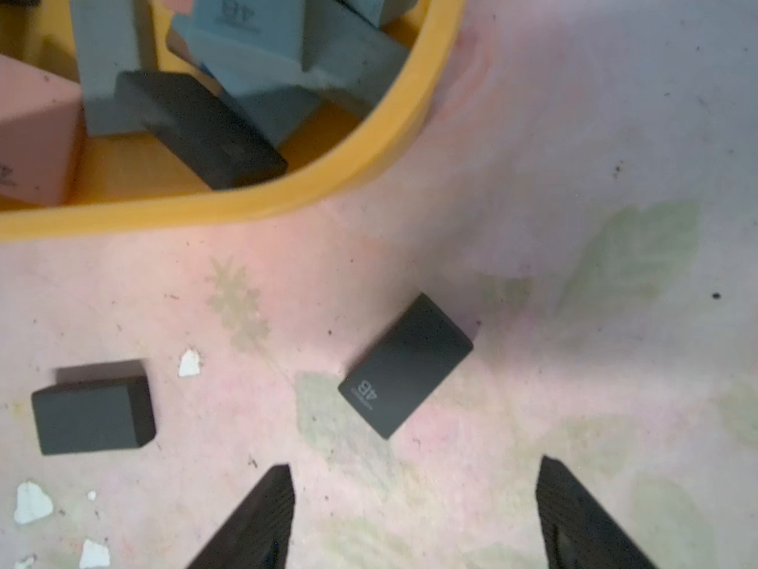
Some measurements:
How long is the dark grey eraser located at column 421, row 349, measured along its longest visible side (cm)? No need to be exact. 4 cm.
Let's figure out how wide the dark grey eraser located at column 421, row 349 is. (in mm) 24 mm.
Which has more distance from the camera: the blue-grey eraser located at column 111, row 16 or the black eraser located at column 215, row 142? The blue-grey eraser.
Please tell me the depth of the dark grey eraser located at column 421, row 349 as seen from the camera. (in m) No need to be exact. 0.13 m.
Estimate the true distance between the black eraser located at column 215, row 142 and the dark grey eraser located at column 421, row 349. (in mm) 88 mm.
